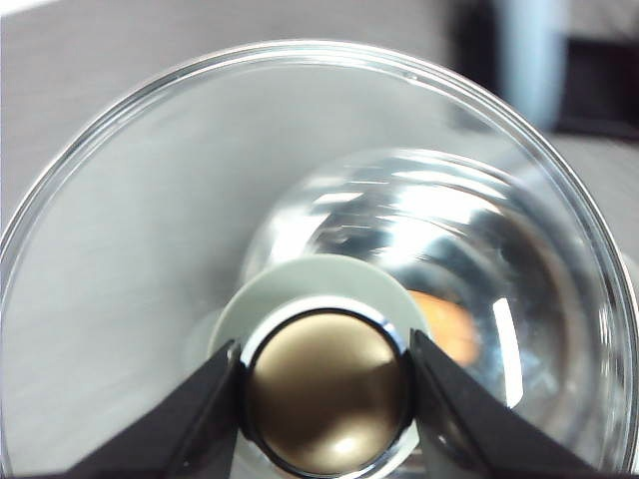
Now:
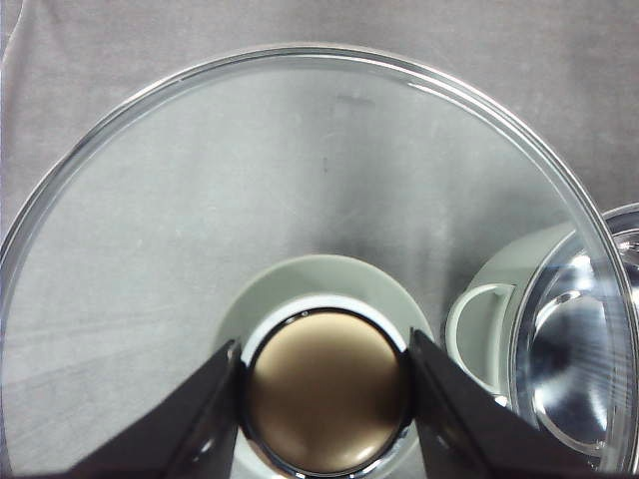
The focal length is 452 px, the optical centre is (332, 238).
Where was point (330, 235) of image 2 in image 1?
[130, 308]
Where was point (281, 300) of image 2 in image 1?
moved
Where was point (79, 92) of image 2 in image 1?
out of view
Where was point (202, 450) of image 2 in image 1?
on the gripper
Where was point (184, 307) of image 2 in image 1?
[8, 443]
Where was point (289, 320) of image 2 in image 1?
moved
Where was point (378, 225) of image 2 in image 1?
[175, 278]
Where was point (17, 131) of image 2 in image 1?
out of view
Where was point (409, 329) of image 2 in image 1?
on the gripper
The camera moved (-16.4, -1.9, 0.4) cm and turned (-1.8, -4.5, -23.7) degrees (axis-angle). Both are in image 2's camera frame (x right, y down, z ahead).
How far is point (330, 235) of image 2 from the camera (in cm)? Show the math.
In image 1: (130, 308)
Lens distortion: small
With the camera's turn undone = (130, 308) rotated by (1.8, 4.5, 23.7) degrees = (163, 215)
Parallax in x = 163 − 330 = -167 px
Pixels from centre = 163 − 332 = -169 px
Depth = (focal length × move right − pixels from centre × move ahead) ÷ parallax = (452 × (-16.4) − (-169) × 0.4) ÷ (-167) = (-7412.8 − (-67.6)) ÷ (-167) = -7345.2 ÷ (-167) = 44.0 cm
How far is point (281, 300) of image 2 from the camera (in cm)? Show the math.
In image 1: it moved, so can't triangulate
Estimated depth ≈ 12.0 cm
